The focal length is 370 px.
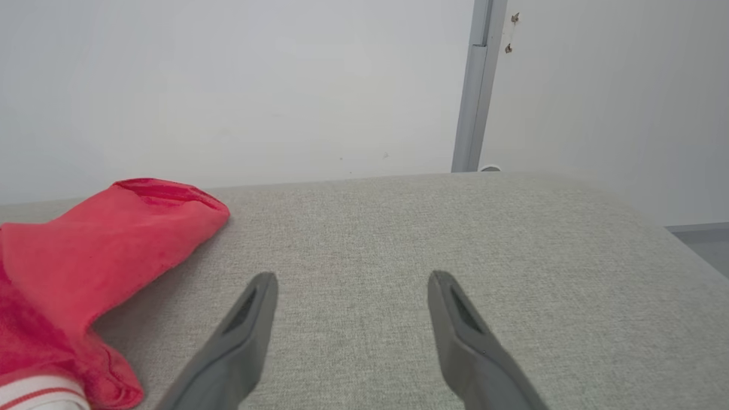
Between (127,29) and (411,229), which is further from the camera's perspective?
(127,29)

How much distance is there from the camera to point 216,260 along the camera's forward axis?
0.259 m

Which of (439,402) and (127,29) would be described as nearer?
(439,402)

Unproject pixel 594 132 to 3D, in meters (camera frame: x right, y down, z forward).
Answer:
(0.388, -0.123, 0.653)

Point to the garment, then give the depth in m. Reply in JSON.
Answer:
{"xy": [14, 279], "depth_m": 0.158}

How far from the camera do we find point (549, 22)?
55.1 cm

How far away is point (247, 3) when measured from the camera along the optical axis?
412 mm

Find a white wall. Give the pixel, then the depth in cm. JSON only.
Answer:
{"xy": [163, 60], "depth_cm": 42.3}

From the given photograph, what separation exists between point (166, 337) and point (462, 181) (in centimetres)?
29.2

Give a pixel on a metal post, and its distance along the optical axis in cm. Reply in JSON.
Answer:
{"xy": [481, 60], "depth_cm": 55.8}

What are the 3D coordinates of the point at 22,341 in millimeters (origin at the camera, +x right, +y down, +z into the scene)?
(-163, 65, 162)

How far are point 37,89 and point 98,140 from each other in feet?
0.272

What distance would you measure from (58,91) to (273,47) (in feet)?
0.851

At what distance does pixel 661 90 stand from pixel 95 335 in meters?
0.808

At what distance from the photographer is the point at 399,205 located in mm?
328

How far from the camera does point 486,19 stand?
1.755ft

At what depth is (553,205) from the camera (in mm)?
339

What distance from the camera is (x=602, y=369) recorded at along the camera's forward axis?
19.7cm

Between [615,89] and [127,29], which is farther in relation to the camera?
[615,89]

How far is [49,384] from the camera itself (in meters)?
0.133
